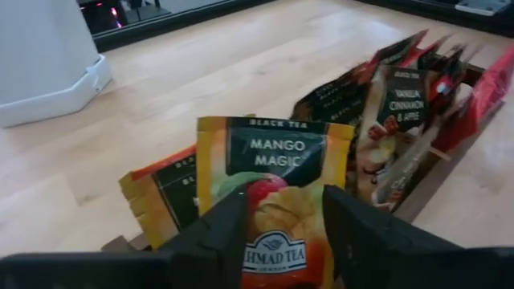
* **depth reading for the tea seen at (276, 200) (millimeters):** 96
